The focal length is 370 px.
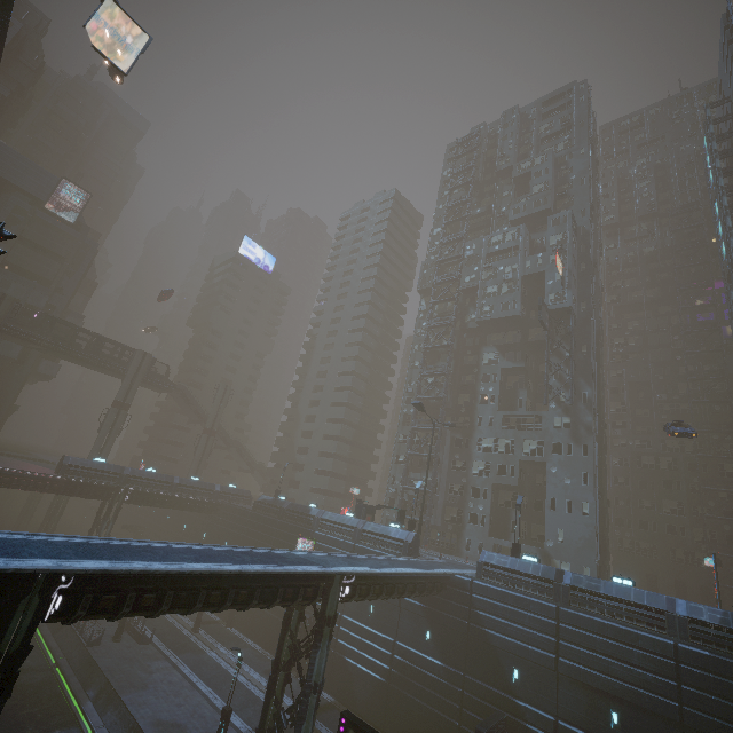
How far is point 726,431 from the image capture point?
166 feet

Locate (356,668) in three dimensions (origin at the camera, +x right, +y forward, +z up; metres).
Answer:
(-0.82, 30.83, -25.39)

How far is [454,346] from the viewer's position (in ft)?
175

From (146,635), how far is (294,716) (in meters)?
24.5

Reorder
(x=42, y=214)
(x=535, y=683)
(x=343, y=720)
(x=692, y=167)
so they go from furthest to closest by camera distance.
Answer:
(x=692, y=167), (x=42, y=214), (x=535, y=683), (x=343, y=720)

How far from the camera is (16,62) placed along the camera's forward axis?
68625 millimetres

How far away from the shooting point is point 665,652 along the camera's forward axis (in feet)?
67.5

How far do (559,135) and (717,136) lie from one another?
2122cm

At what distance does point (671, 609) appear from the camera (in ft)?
70.9

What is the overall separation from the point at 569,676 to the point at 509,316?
36841 mm

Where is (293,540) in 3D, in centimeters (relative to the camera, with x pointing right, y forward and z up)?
(-807, 4069, -1926)

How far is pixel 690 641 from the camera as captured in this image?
2047cm

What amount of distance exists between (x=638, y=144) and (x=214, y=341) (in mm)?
99329

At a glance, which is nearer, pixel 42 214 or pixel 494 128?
pixel 42 214

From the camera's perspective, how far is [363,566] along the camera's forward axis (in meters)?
22.4

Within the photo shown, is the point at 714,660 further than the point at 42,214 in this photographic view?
No

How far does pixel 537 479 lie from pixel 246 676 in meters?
36.6

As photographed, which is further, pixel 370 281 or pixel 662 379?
pixel 370 281

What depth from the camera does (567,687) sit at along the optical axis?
2262 centimetres

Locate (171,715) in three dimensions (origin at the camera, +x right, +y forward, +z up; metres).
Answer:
(-13.15, 24.69, -23.49)

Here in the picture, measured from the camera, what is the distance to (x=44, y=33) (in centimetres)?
7625

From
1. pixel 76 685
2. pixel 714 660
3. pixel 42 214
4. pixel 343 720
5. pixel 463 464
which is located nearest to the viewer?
pixel 343 720

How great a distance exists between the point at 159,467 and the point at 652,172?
110 meters
